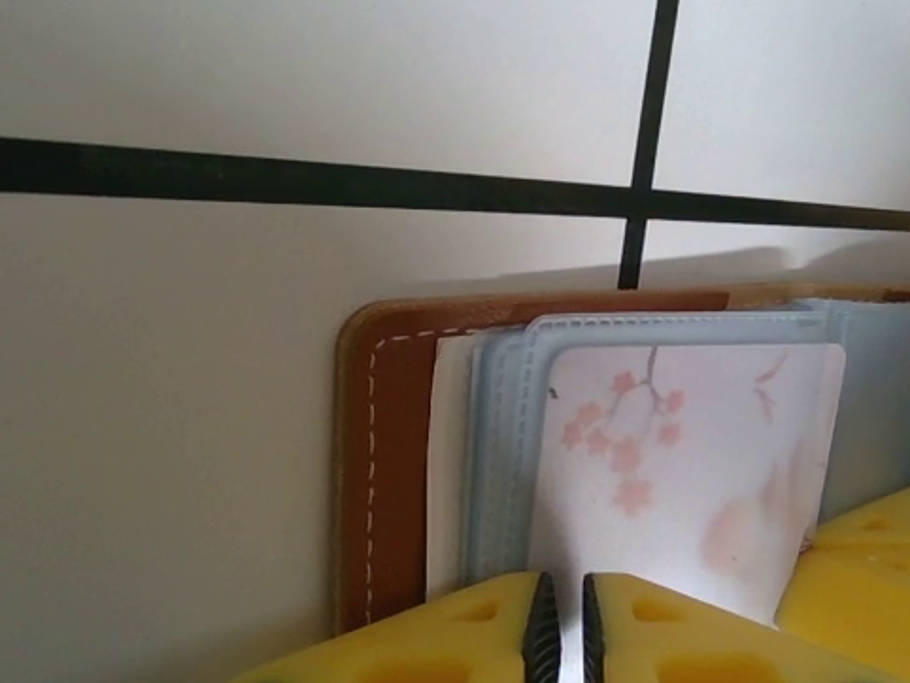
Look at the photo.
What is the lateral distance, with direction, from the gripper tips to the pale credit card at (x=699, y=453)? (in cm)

Right: 1.9 cm.

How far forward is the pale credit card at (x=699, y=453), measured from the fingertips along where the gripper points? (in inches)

0.7 in.

